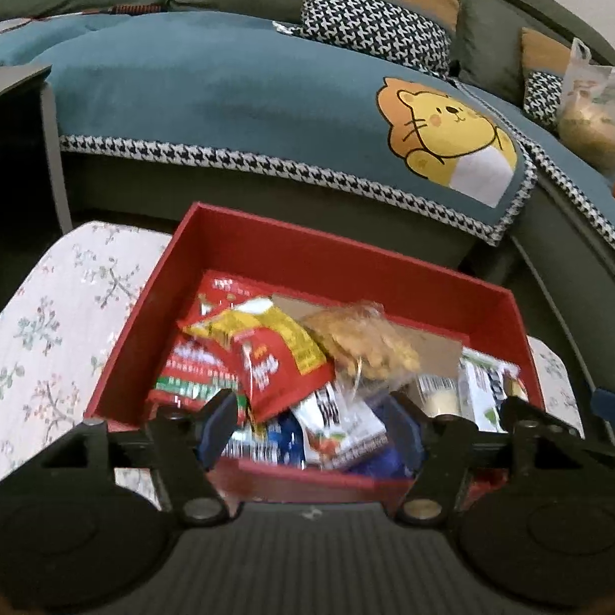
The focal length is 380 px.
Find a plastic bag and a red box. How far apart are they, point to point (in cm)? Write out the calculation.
Plastic bag: pixel (373, 360), depth ≈ 22.7 cm
Red box: pixel (293, 260), depth ≈ 29.9 cm
Offset across the image ≈ 8.8 cm
Depth offset = 29.9 - 22.7 = 7.2 cm
Distance = √(offset across the image² + depth offset²) = √(8.8² + 7.2²) = 11.4 cm
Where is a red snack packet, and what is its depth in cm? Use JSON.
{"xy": [279, 364], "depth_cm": 22.3}
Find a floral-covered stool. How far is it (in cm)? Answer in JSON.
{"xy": [22, 387], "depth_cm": 20.7}
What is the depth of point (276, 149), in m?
0.43
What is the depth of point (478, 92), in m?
0.72
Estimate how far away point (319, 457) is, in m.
0.21
